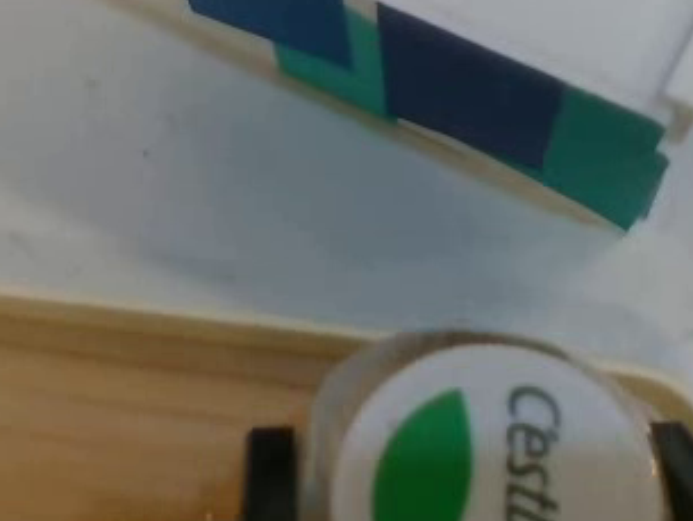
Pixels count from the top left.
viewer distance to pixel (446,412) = 0.167 metres.
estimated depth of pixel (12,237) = 0.348 metres.
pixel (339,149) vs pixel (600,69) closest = Pixel (600,69).
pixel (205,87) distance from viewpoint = 0.353 metres.
